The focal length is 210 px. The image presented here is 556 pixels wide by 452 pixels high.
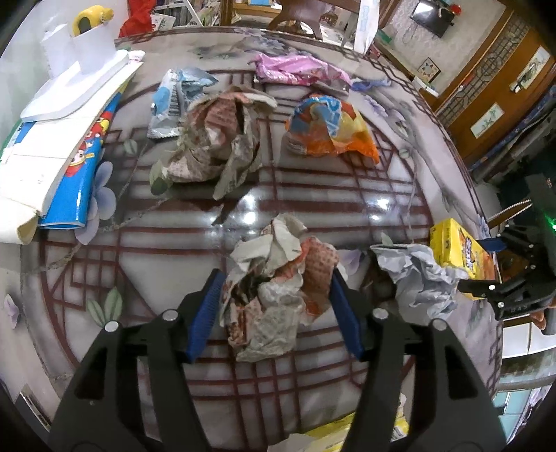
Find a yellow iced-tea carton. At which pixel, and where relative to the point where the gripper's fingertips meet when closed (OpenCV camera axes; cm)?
[455, 247], offset (18.3, -0.5, 2.9)

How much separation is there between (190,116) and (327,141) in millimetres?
107

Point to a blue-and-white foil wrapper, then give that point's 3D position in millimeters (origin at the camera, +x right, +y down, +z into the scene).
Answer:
[170,101], at (-98, -108, 160)

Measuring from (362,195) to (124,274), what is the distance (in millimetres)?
218

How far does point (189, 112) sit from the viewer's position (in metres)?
0.13

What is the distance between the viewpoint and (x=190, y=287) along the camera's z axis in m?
0.13

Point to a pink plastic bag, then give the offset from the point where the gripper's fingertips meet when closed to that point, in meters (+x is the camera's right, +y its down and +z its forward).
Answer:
(295,70), offset (0.026, -0.232, 0.105)

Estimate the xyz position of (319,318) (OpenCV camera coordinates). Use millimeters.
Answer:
(32, 74, 143)

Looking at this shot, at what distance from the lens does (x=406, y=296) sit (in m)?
0.14

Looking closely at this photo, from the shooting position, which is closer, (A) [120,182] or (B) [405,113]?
(A) [120,182]

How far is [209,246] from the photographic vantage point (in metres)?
0.15

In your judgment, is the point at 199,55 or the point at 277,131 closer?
the point at 277,131

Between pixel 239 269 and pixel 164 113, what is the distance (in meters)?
0.16

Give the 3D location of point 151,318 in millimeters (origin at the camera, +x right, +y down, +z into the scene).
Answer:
(-86, 69, 117)

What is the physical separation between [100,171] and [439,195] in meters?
0.40

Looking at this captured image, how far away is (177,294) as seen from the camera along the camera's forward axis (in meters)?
0.13

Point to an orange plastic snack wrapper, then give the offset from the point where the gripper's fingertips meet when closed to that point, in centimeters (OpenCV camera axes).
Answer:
(334, 129), offset (4.4, -10.2, 1.7)

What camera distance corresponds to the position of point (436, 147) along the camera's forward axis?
0.29m

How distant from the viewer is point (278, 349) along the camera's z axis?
102 mm

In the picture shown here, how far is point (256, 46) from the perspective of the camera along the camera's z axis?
0.29 m

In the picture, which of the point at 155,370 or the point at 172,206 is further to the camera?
the point at 172,206
